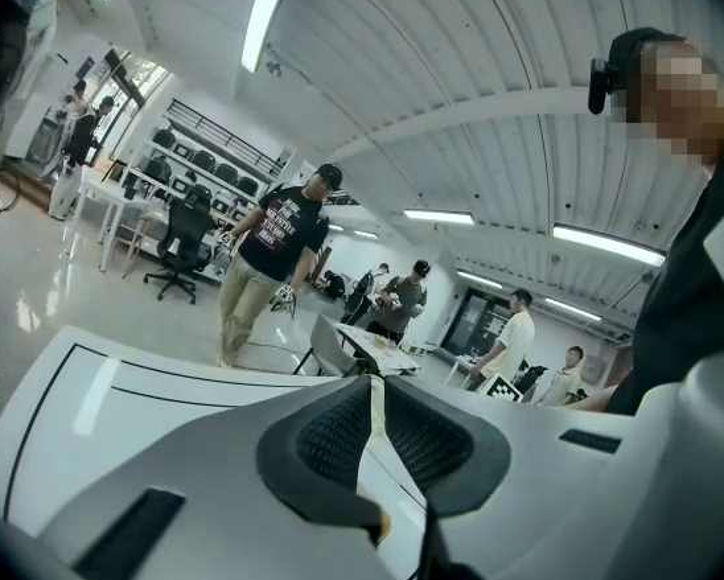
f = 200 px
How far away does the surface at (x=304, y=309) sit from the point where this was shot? Around 4.577 m
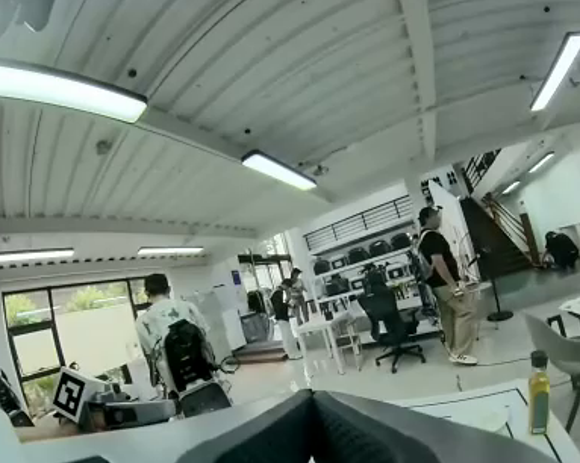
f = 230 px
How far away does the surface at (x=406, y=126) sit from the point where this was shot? Around 3.035 m
